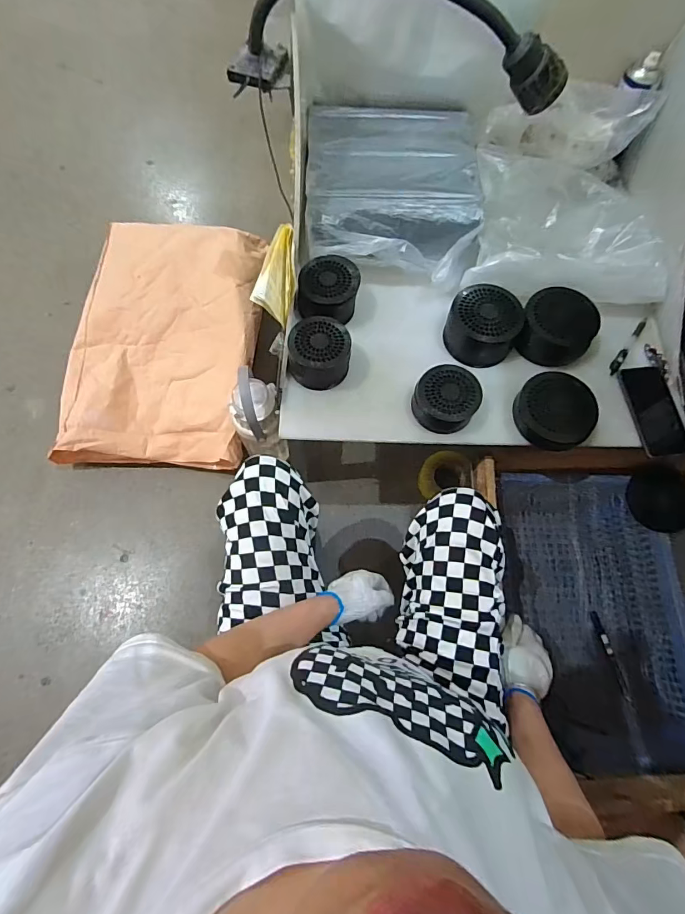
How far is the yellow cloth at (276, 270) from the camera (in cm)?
70.3
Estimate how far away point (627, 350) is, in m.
0.760
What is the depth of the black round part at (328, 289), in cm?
76.4
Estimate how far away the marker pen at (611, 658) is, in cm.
75.6
